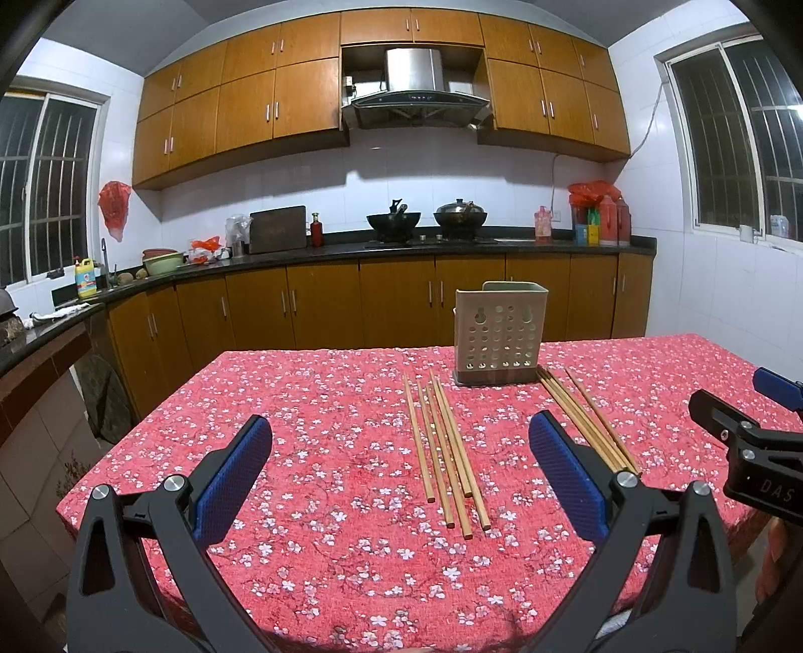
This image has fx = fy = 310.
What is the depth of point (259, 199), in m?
1.907
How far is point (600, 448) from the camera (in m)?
0.272
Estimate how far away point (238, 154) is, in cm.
159.3
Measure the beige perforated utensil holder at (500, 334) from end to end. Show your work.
Actual size: about 16.0 cm
Endpoints: (500, 384), (501, 280)
Size in the image = sqrt((501 - 500)^2 + (384 - 280)^2) = 104 px
